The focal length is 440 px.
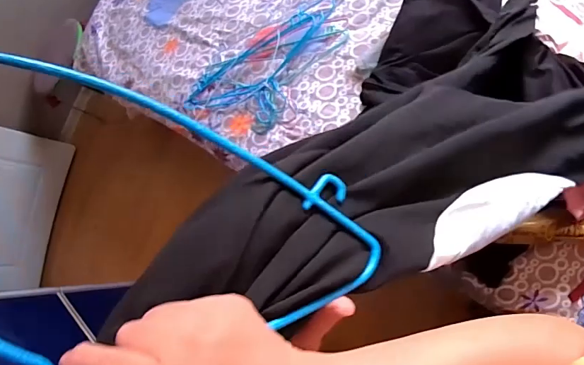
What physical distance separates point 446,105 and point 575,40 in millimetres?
523

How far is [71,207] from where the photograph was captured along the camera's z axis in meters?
1.753

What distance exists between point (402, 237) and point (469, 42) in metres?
0.608

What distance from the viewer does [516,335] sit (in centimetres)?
23.4

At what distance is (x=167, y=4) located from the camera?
3.958 ft

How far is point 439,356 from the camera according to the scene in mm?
224

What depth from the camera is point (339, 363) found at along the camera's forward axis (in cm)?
21.3

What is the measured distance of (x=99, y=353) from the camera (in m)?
0.175

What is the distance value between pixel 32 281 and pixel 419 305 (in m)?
1.903

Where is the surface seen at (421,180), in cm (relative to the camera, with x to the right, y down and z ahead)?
(11.2, -0.3, 36.9)

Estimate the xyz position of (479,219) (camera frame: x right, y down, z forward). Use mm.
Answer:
(178, 33, 389)

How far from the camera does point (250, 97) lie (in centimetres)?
103.0

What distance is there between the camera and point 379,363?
0.711ft

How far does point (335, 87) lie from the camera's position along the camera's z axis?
0.964 m

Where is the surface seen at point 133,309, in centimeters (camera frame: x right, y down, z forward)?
(-8.8, 6.1, 21.6)
